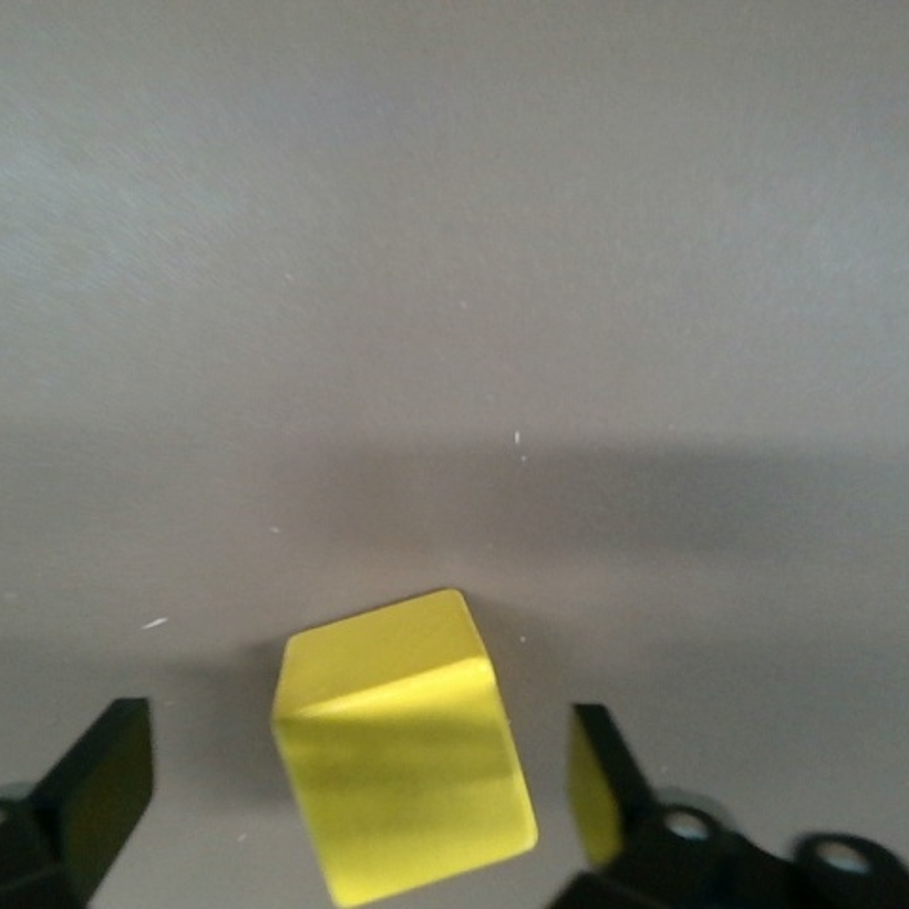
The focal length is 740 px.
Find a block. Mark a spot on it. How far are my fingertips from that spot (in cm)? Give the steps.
Where the fingertips would meet: at (367, 724), depth ≈ 16.4 cm
Block: at (392, 733), depth ≈ 15.7 cm
Ahead = object depth - fingertip depth = 15.7 - 16.4 = -0.7 cm
Right of the fingertips ≈ 0.6 cm
Down from the fingertips ≈ 0.0 cm
Straight-line distance = √(ahead² + right² + down²) = √((-0.7)² + 0.6² + 0.0²) = 0.9 cm
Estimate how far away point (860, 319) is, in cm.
20.0
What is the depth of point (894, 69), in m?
0.19
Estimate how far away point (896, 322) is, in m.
0.20
